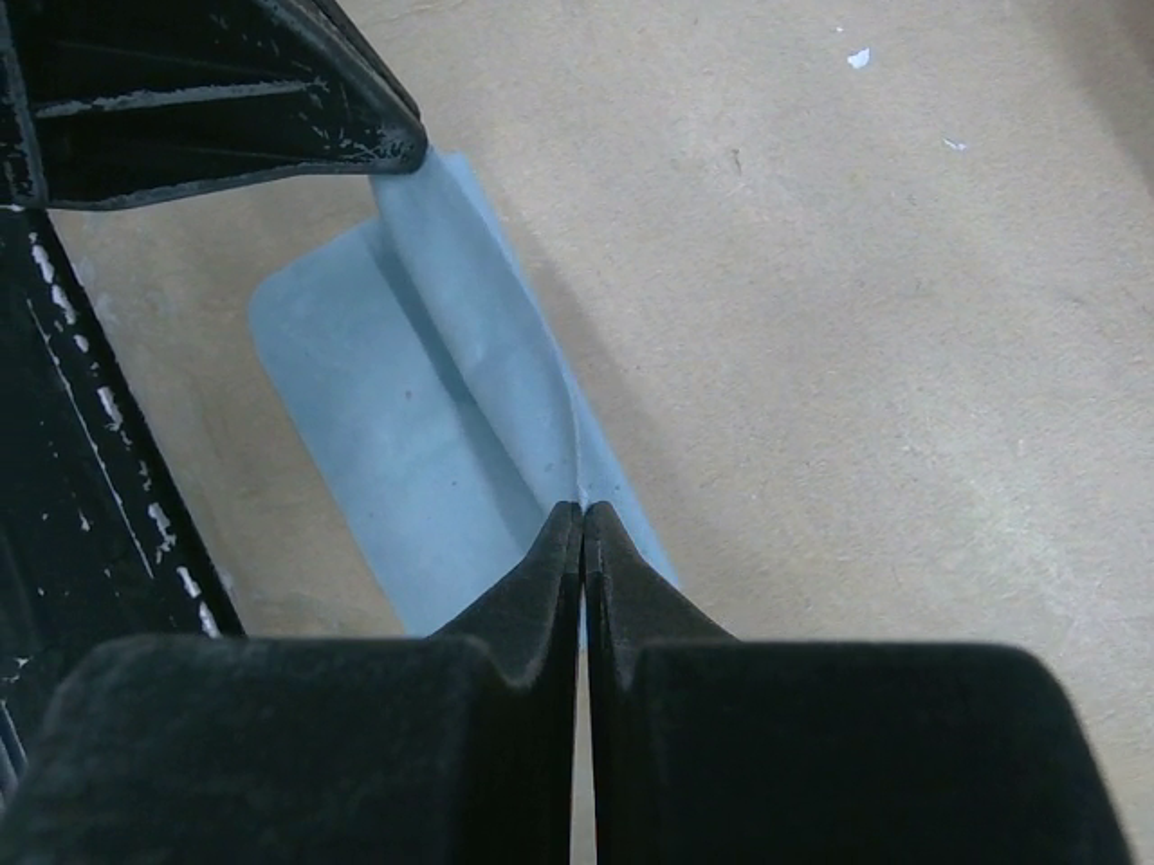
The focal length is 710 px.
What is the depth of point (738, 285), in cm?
19.5
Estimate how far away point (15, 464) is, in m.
0.199
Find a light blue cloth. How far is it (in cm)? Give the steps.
Pixel: (406, 346)
Edge pixels: (324, 477), (563, 358)
Apparent size = √((563 − 324)² + (477 − 358)²) = 267 px
Real size ≈ 7.5 cm
Distance from the camera = focal length × real size ÷ apparent size = 710 × 7.5 ÷ 267 = 19.9 cm
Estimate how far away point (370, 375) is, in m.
0.199
